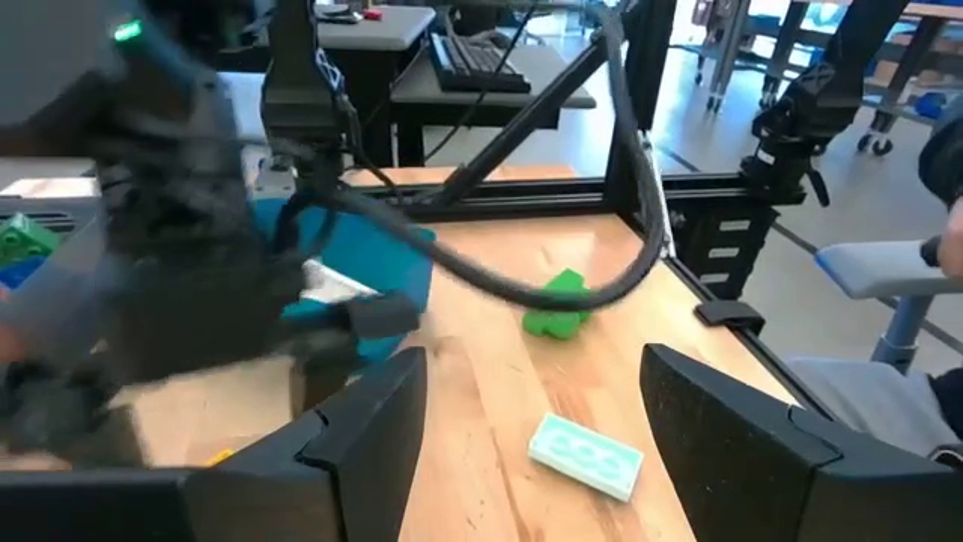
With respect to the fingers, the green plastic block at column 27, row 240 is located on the left.
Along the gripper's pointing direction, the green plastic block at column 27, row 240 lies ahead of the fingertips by 26 cm.
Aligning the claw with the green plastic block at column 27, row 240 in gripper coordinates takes 36 cm to the left and 4 cm down.
